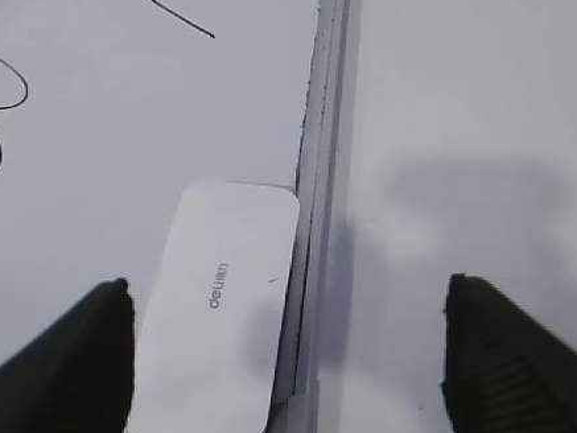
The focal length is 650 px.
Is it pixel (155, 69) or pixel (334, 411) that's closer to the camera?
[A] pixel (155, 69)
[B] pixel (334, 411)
[B]

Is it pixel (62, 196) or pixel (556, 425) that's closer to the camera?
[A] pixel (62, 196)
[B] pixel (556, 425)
[B]

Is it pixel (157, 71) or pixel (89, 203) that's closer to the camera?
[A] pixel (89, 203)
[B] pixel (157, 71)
[A]

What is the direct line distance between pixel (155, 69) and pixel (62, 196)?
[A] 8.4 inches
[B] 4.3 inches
[B]

